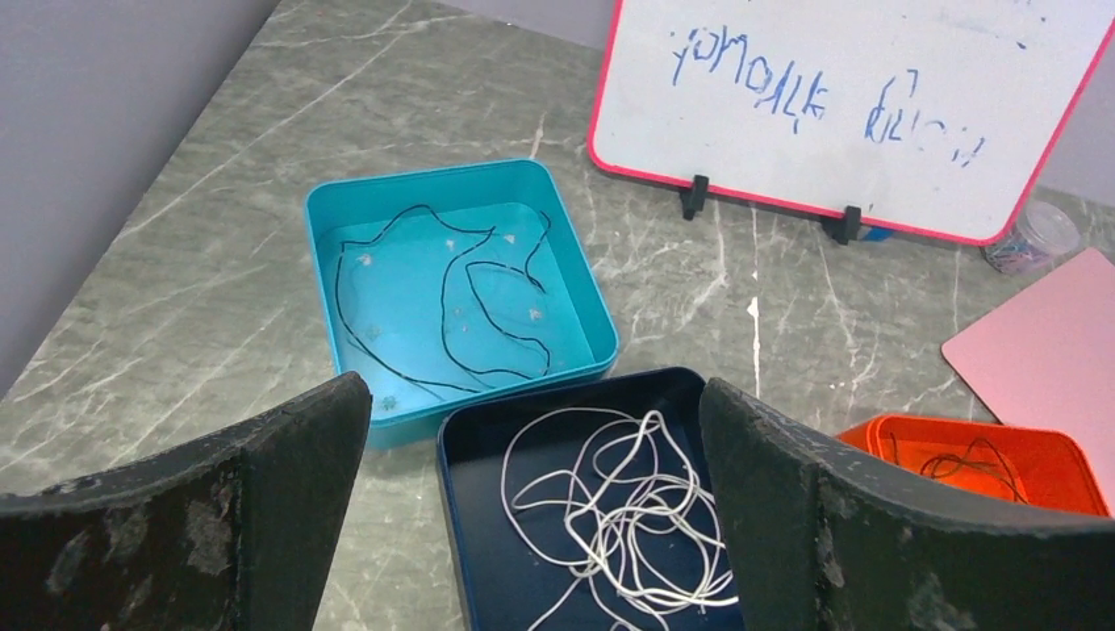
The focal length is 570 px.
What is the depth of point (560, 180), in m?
0.523
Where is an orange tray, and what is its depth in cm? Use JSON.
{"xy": [1009, 463], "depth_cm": 46.2}
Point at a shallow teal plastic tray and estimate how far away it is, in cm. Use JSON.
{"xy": [470, 322], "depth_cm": 43.5}
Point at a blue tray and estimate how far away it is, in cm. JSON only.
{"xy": [497, 565], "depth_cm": 35.9}
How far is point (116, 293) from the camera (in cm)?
39.1
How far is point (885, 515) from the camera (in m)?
0.066
